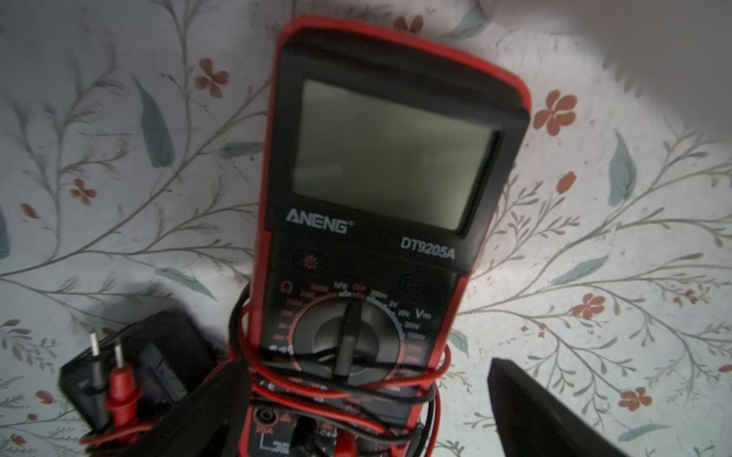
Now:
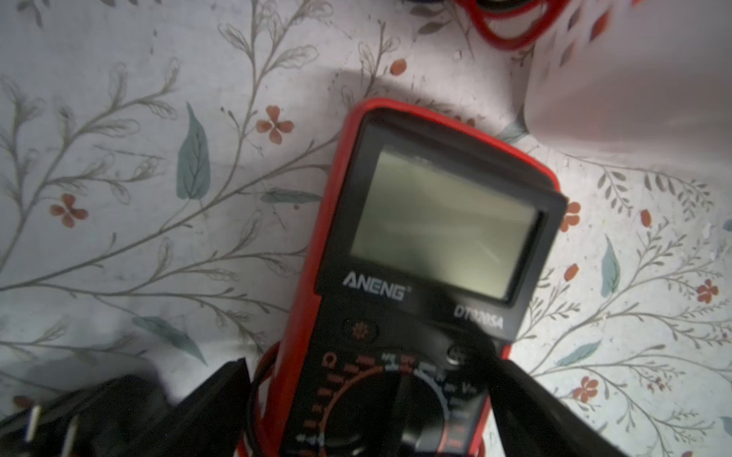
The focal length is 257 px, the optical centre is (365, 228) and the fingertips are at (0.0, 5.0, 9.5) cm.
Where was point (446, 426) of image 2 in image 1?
[402, 345]
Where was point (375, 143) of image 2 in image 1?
[294, 76]
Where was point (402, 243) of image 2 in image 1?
[341, 179]
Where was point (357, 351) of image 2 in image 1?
[310, 280]
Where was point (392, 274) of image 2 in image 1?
[333, 209]
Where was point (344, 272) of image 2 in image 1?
[285, 209]
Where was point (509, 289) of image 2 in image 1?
[463, 218]
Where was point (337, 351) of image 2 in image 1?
[293, 280]
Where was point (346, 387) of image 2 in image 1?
[305, 310]
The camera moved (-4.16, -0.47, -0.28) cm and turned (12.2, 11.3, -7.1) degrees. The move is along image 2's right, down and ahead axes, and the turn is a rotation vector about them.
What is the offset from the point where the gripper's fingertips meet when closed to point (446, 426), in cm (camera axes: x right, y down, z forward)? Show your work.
Same point in image 1: (402, 345)
Lens distortion: small
Corrected for the turn = (402, 345) rotated by (-12.2, -11.3, 7.1) degrees = (332, 420)
Parallax in x = 332 - 446 = -114 px
Pixels from centre = 332 - 365 = -33 px
Depth = (focal length * move right - pixels from centre * move ahead) / parallax = (257 * (-4.16) - (-33) * (-0.28)) / (-114) = (-1069.12 - 9.24) / (-114) = -1078.36 / (-114) = 9.5 cm
Right of the camera ~ 3.0 cm
Down from the camera ~ 6.9 cm
From the fingertips = (right, down, depth) - fingertips = (3.0, 6.9, 9.5) - (0.0, 5.0, 9.5) = (3.0, 1.9, 0.0) cm
Between the fingers? maybe
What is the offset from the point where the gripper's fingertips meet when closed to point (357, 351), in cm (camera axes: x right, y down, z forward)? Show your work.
Same point in image 1: (310, 280)
Lens distortion: small
Corrected for the turn = (310, 280) rotated by (-12.2, -11.3, 7.1) degrees = (237, 335)
Parallax in x = 237 - 357 = -120 px
Pixels from centre = 237 - 365 = -128 px
Depth = (focal length * move right - pixels from centre * move ahead) / parallax = (257 * (-4.16) - (-128) * (-0.28)) / (-120) = (-1069.12 - 35.84) / (-120) = -1104.96 / (-120) = 9.2 cm
Right of the camera ~ -0.3 cm
Down from the camera ~ 4.2 cm
From the fingertips = (right, down, depth) - fingertips = (-0.3, 4.2, 9.2) - (0.0, 5.0, 9.5) = (-0.3, -0.8, -0.3) cm
Between the fingers? yes
